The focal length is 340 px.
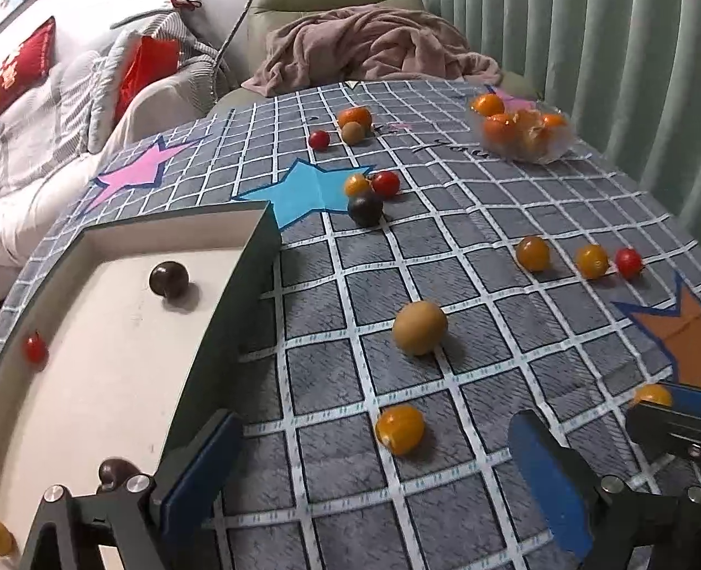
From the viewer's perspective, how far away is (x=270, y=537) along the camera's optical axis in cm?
10.9

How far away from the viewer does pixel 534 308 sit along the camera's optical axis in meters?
0.177

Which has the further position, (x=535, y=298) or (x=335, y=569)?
(x=535, y=298)

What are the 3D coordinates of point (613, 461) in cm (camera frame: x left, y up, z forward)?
(-12.3, -8.0, 10.8)

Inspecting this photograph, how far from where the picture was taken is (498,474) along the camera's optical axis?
0.388ft

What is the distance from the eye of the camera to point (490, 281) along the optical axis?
0.636 ft

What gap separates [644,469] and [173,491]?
0.192 m

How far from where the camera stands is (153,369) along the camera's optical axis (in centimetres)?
17.1

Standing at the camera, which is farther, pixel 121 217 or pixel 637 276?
pixel 121 217

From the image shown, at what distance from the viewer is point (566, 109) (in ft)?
2.396

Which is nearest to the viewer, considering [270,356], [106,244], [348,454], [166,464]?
[166,464]

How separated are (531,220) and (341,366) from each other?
0.619 feet

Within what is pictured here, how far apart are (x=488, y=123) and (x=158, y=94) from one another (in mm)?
871

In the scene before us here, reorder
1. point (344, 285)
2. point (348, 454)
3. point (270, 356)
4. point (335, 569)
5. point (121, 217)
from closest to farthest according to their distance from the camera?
point (335, 569) < point (348, 454) < point (270, 356) < point (344, 285) < point (121, 217)

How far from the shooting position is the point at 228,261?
23.0cm

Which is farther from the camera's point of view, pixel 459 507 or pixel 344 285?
pixel 344 285

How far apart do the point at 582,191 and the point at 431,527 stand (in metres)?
0.319

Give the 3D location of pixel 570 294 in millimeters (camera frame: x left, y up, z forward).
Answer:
(-137, -3, 182)

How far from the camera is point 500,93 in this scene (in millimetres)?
503

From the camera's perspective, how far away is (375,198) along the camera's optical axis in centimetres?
23.8

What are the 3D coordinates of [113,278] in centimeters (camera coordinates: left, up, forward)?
(20.2, 1.0, 23.9)

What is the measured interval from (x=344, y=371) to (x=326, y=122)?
36.9 cm

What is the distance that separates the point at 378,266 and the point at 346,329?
51 mm
